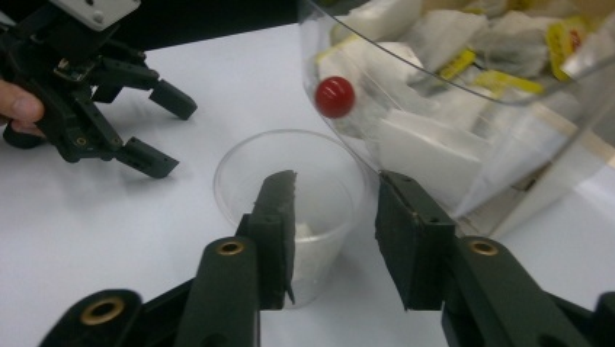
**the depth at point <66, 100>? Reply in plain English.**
I'd say 0.214 meters.

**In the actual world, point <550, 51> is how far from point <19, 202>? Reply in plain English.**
approx 0.356 meters

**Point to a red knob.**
<335, 98>

